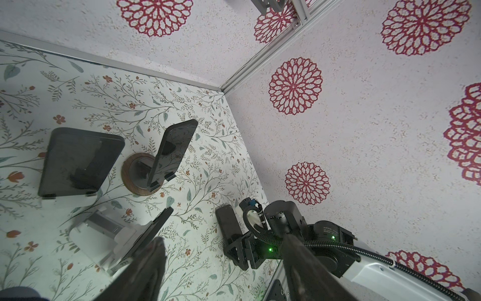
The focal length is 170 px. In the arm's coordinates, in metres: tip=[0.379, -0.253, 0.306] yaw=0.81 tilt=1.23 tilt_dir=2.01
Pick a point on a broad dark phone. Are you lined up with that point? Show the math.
Broad dark phone: pixel (78, 158)
Where the gripper would land if lowered straight down: (91, 266)
Error right in the image ≈ -0.078 m
Error up in the image ≈ 0.102 m
Image right, in the arm's axes = (cos(yaw), sin(yaw)) = (cos(0.81), sin(0.81)) = (0.689, 0.724)
Image up, in the arm's axes = (-sin(yaw), cos(yaw)) = (-0.724, 0.689)
Move = error right × image right + error up × image up = -0.078 × (0.689, 0.724) + 0.102 × (-0.724, 0.689) = (-0.128, 0.014) m
New position = tip + move = (0.379, -0.253) + (-0.128, 0.014) = (0.251, -0.239) m
Length of the move = √((-0.128)² + 0.014²) = 0.129 m
Lined up (within 0.02 m)? 0.129 ≥ 0.02, so no
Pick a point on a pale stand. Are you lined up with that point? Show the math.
Pale stand: pixel (75, 197)
Where the gripper would land if lowered straight down: (91, 266)
Error right in the image ≈ -0.059 m
Error up in the image ≈ 0.088 m
Image right, in the arm's axes = (cos(yaw), sin(yaw)) = (cos(0.81), sin(0.81)) = (0.689, 0.724)
Image up, in the arm's axes = (-sin(yaw), cos(yaw)) = (-0.724, 0.689)
Move = error right × image right + error up × image up = -0.059 × (0.689, 0.724) + 0.088 × (-0.724, 0.689) = (-0.104, 0.018) m
New position = tip + move = (0.379, -0.253) + (-0.104, 0.018) = (0.275, -0.235) m
Length of the move = √((-0.104)² + 0.018²) = 0.106 m
Lined up (within 0.02 m)? 0.106 ≥ 0.02, so no
